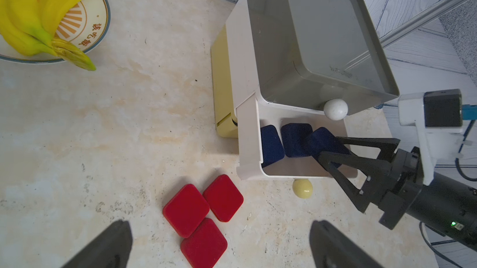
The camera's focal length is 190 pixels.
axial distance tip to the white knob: 0.169 m
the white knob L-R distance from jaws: 0.160 m right
